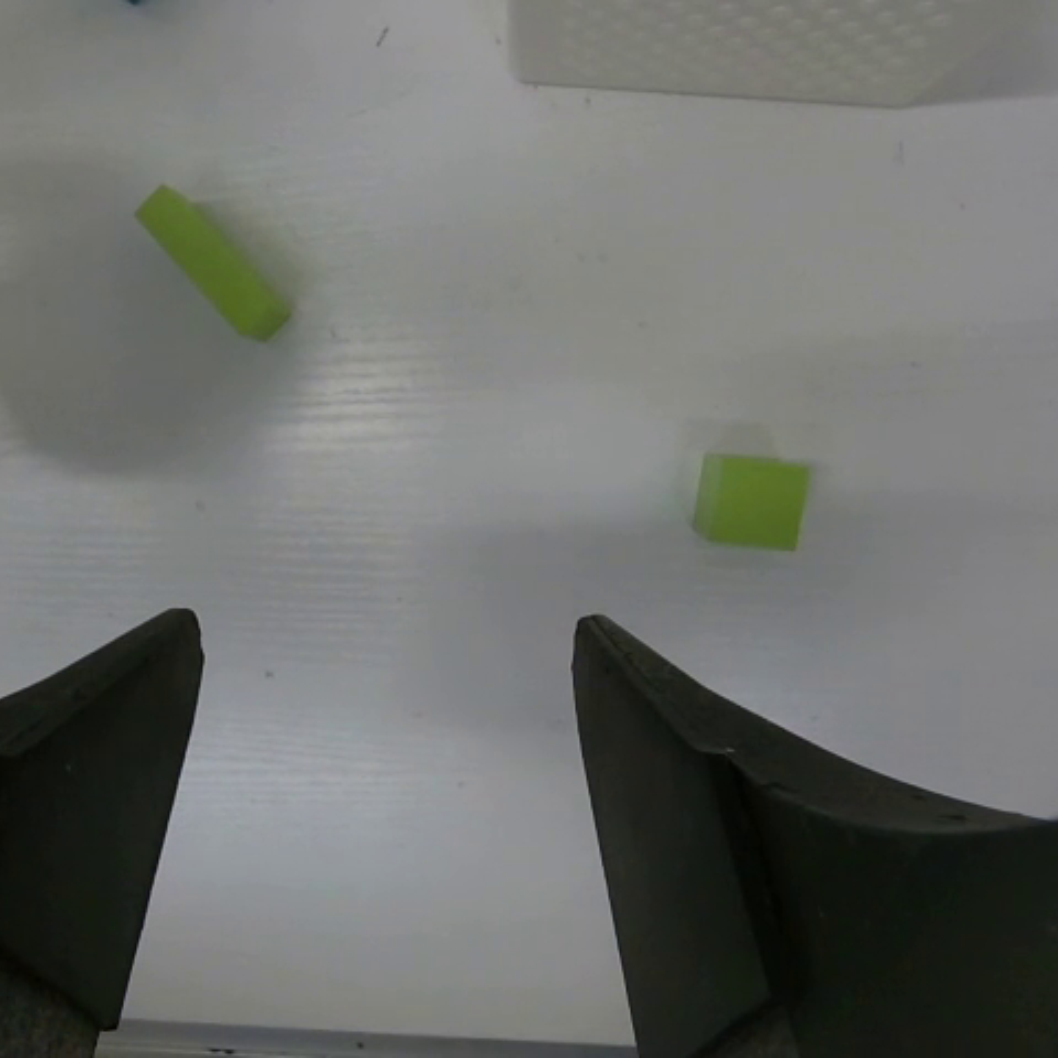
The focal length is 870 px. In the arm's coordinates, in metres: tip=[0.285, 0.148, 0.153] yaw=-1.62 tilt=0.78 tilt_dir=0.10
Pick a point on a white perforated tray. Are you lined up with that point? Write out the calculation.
White perforated tray: at (873, 54)
Spot straight below the gripper: (464, 536)
Error right in the image ≈ 0.109 m
Error up in the image ≈ 0.132 m
Image right, in the arm's axes = (cos(yaw), sin(yaw)) = (cos(-1.62), sin(-1.62)) = (-0.049, -0.999)
Image up, in the arm's axes = (-sin(yaw), cos(yaw)) = (0.999, -0.049)
Move = error right · image right + error up · image up = 0.109 · (-0.049, -0.999) + 0.132 · (0.999, -0.049) = (0.127, -0.115) m
Target = tip + move = (0.285, 0.148) + (0.127, -0.115) = (0.412, 0.033) m
Length of the move = √(0.127² + (-0.115)²) = 0.171 m
Lined up (within 0.02 m)? 0.171 ≥ 0.02, so no
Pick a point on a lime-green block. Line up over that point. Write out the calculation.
Lime-green block: at (168, 214)
Spot straight below the gripper: (464, 536)
Error right in the image ≈ -0.087 m
Error up in the image ≈ 0.099 m
Image right, in the arm's axes = (cos(yaw), sin(yaw)) = (cos(-1.62), sin(-1.62)) = (-0.049, -0.999)
Image up, in the arm's axes = (-sin(yaw), cos(yaw)) = (0.999, -0.049)
Move = error right · image right + error up · image up = -0.087 · (-0.049, -0.999) + 0.099 · (0.999, -0.049) = (0.103, 0.082) m
Target = tip + move = (0.285, 0.148) + (0.103, 0.082) = (0.388, 0.230) m
Length of the move = √(0.103² + 0.082²) = 0.132 m
Already lined up (within 0.02 m)? 0.132 ≥ 0.02, so no
